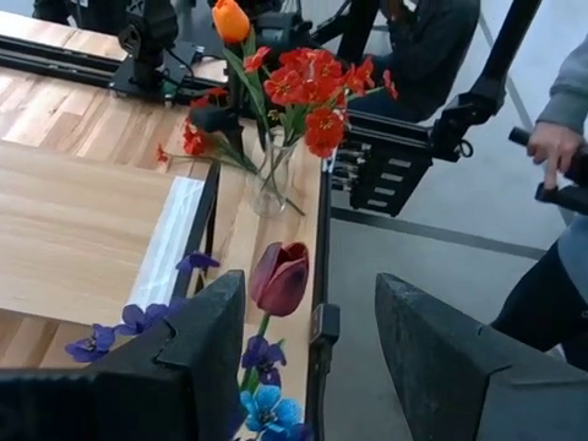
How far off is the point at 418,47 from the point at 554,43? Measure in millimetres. 2796 millimetres.
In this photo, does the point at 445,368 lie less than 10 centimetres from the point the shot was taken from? Yes.
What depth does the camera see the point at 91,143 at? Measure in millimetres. 667 millimetres.
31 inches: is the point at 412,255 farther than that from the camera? Yes.
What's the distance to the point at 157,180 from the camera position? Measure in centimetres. 45.9 centimetres.
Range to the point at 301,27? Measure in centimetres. 54.2 centimetres.
